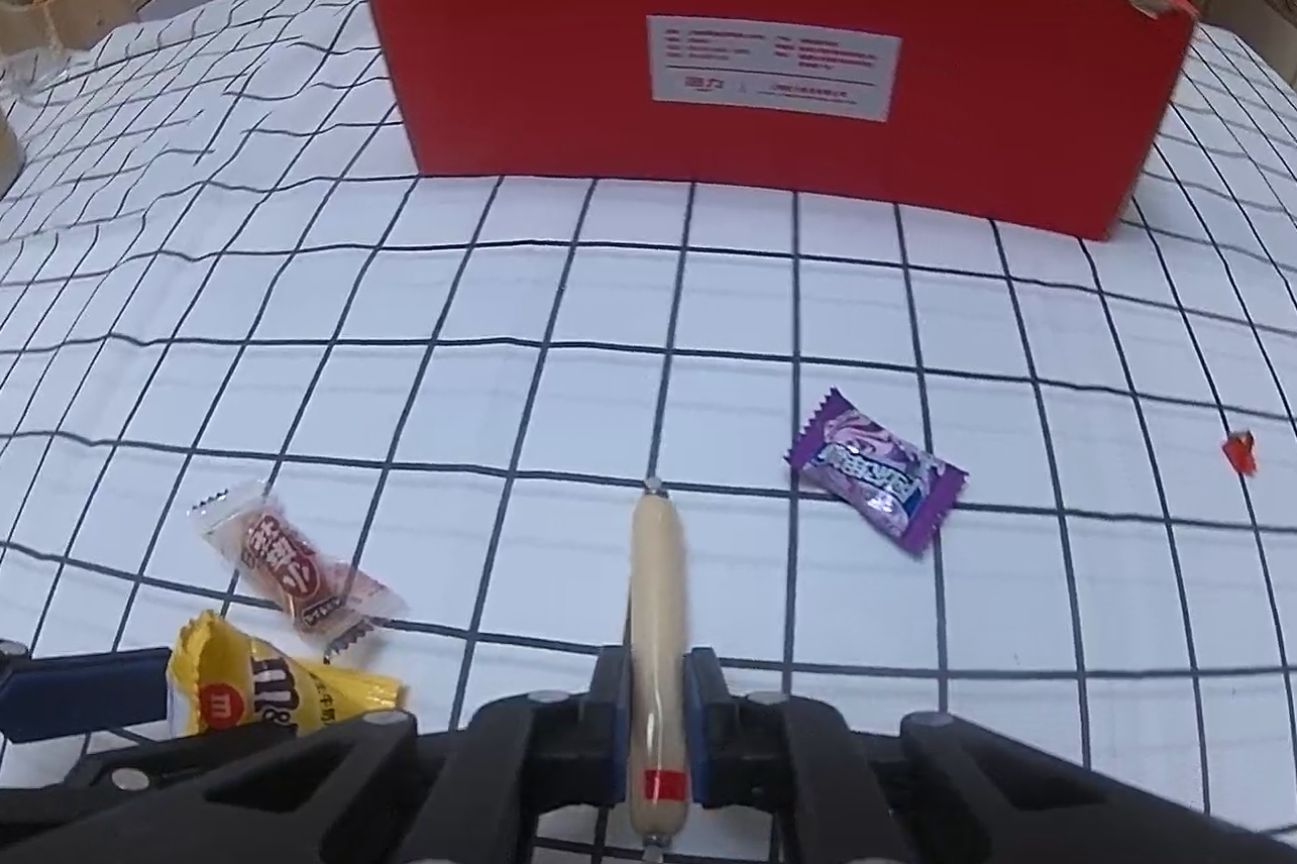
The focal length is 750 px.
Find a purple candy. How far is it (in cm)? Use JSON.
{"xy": [877, 473], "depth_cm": 18.3}
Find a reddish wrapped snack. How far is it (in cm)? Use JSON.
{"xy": [302, 564], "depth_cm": 17.2}
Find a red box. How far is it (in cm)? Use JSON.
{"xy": [776, 75], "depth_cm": 21.4}
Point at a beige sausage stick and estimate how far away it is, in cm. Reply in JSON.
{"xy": [657, 610], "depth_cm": 14.6}
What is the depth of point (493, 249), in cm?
24.8
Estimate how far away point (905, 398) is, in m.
0.207
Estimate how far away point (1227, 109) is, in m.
0.315
